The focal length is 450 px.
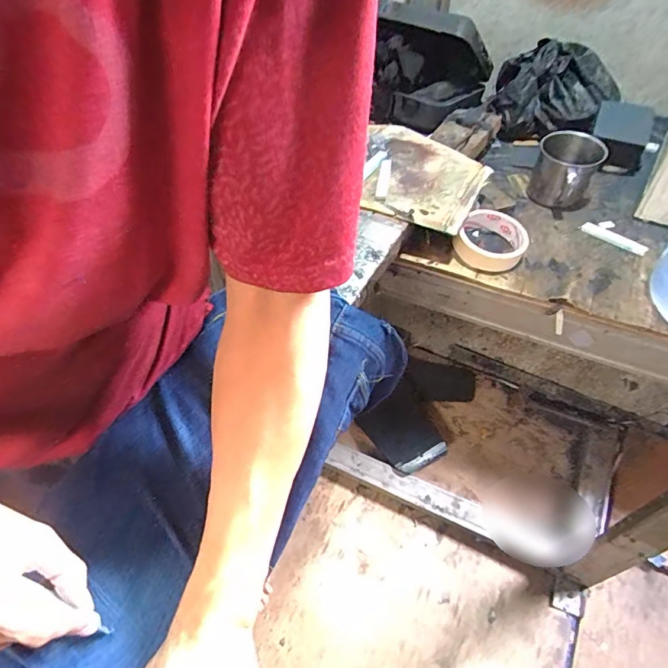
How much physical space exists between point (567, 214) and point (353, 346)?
0.416 meters

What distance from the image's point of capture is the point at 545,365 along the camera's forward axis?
1.290 metres

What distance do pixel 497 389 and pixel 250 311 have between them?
3.982 feet

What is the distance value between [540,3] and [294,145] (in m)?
0.863

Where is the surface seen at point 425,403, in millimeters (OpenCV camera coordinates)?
(273, 211, 1345)

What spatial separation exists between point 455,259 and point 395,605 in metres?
0.884

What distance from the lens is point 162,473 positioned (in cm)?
38.4

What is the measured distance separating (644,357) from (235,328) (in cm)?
48.9

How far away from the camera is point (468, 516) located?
113.3cm

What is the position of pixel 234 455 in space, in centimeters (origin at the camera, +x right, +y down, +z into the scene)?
(-7.0, 8.6, 31.0)

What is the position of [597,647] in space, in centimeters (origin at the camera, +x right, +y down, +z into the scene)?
(59.6, 71.0, 100.6)

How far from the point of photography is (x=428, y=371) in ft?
4.596

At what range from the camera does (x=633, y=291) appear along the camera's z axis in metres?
0.542

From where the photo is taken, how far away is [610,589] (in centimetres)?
105.3

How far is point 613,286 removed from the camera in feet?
1.786

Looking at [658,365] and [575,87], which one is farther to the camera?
[575,87]

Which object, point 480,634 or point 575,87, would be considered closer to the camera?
point 575,87

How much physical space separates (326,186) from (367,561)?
1097 millimetres

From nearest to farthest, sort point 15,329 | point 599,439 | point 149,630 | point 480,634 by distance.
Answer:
point 15,329
point 149,630
point 480,634
point 599,439

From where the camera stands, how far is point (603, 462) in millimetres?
1203

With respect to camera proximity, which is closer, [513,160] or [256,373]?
[256,373]

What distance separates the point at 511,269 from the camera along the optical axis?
57.7cm

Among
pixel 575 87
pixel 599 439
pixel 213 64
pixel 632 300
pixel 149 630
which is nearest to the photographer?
pixel 213 64
